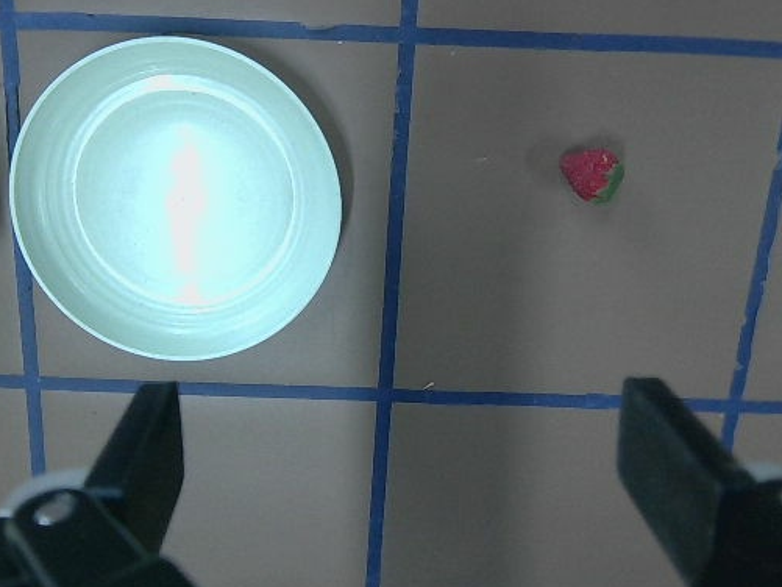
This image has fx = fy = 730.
> If a gripper carried one of them right in front of its camera, which would leave less of the scene visible, the strawberry at 595,172 or the mint-green plate at 175,192?
The mint-green plate
> Would a photo of the strawberry at 595,172 taken from the same distance as one of the mint-green plate at 175,192 show it larger?
No
